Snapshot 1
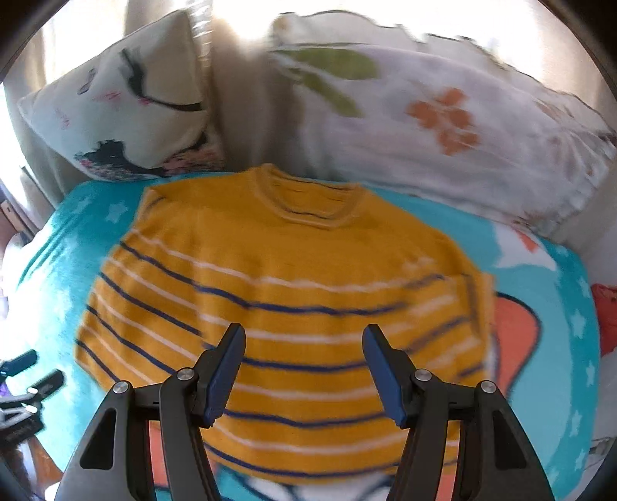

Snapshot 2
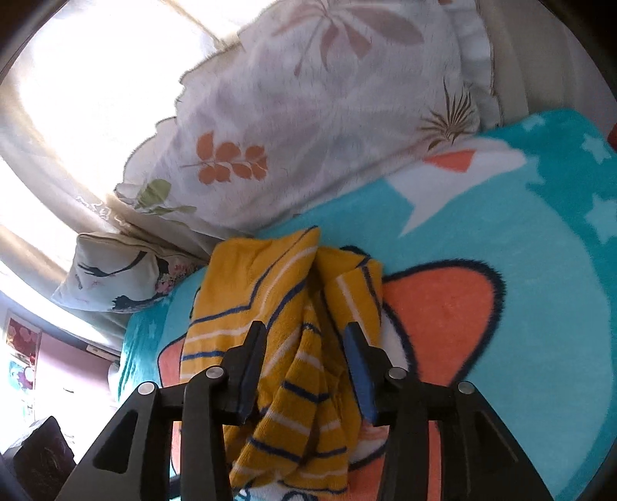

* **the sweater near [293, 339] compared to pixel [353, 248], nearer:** the sweater near [293, 339]
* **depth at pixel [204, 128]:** 18 cm
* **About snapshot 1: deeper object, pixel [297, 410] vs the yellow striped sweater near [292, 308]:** the yellow striped sweater near [292, 308]
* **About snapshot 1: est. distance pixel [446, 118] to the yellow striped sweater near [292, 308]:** 23 cm
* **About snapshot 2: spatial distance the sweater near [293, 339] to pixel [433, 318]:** 11 cm
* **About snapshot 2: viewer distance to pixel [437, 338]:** 15 cm
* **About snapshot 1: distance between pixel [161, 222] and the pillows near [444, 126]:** 31 cm
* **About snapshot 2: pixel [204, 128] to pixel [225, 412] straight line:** 23 cm
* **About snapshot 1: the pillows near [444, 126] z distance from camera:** 18 cm
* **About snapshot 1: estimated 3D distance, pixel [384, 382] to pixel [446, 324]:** 10 cm
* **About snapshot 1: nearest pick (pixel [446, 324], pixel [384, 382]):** pixel [384, 382]
